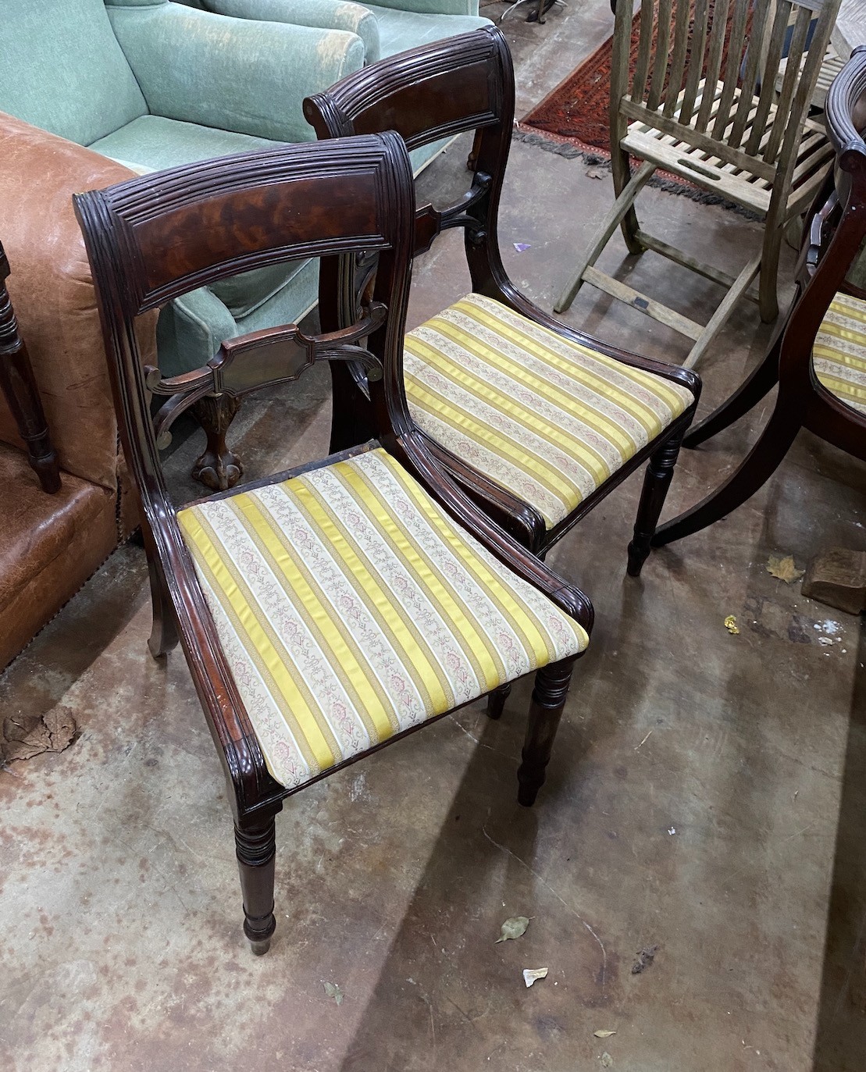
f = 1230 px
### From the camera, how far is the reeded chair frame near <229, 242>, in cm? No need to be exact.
It's about 131 cm away.

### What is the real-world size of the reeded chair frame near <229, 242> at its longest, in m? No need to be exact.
It comes to about 0.86 m.

